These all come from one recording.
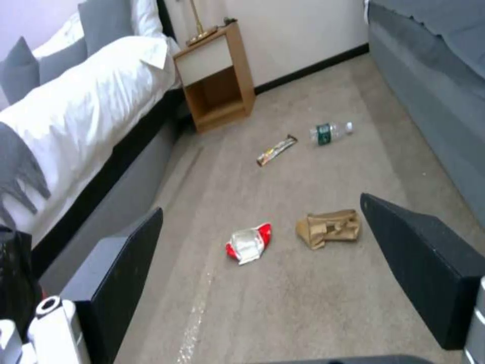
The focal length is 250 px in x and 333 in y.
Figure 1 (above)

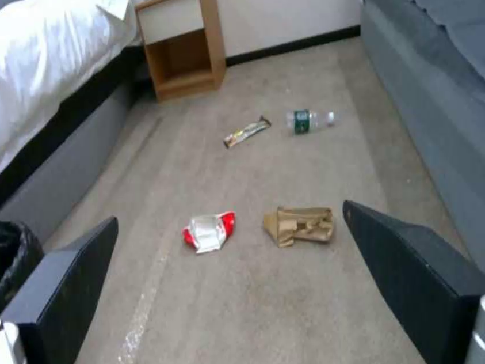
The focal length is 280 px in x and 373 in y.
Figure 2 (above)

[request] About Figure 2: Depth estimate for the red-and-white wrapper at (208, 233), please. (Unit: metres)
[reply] The red-and-white wrapper at (208, 233) sits about 0.802 m away.
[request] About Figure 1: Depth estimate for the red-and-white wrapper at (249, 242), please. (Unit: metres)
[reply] That's 0.788 m.
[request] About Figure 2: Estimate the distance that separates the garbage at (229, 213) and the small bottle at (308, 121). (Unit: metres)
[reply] approx 0.451 m
